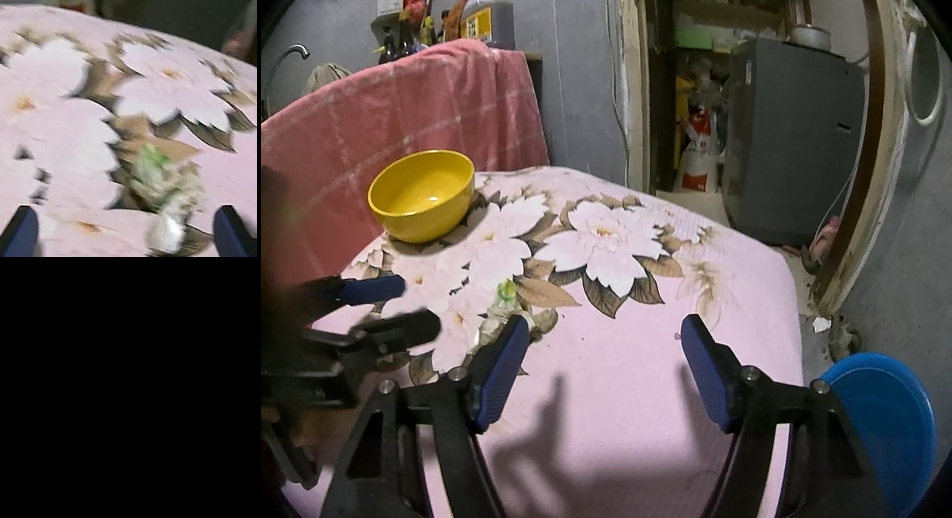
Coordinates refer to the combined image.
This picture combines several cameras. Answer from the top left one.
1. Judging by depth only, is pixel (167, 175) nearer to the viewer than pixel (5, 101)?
Yes.
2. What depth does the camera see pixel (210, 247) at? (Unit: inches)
6.4
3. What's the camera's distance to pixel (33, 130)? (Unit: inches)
7.5
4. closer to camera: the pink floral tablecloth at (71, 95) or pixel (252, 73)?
pink floral tablecloth at (71, 95)
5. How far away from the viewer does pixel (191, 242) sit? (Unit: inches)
6.4
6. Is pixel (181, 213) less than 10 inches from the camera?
Yes.
